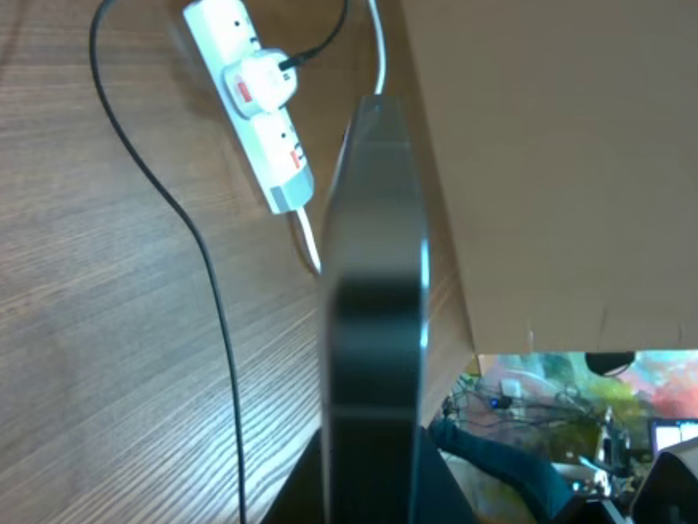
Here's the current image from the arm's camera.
Input: Between the surface at (589, 130) and the surface at (631, 403), which is further from where the shot was taken? Answer in a sentence.
Output: Of the pair the surface at (631, 403) and the surface at (589, 130), the one farther out is the surface at (631, 403).
Input: Between the surface at (39, 303) and the surface at (306, 324), which is further from where the shot was taken? Answer in a sentence.
Output: Of the pair the surface at (306, 324) and the surface at (39, 303), the one farther out is the surface at (306, 324).
Input: Between the surface at (466, 382) and the surface at (208, 242), which is further from where the shot was taken? Answer in a sentence.
Output: Of the pair the surface at (208, 242) and the surface at (466, 382), the one farther out is the surface at (466, 382).
Input: depth from camera for the surface at (66, 207)
Report lengths in cm. Answer in a sentence.
Output: The depth of the surface at (66, 207) is 36.5 cm.
Input: Say how far the surface at (306, 324) is from the surface at (208, 242). Report lengths in cm. Answer in a sentence.
Output: The segment joining the surface at (306, 324) and the surface at (208, 242) has a length of 15.5 cm.
Input: Give me the direct distance from the surface at (39, 303) to the surface at (66, 207). Report lengths in cm. Answer in a sentence.
Output: The 3D distance between the surface at (39, 303) and the surface at (66, 207) comes to 6.8 cm.
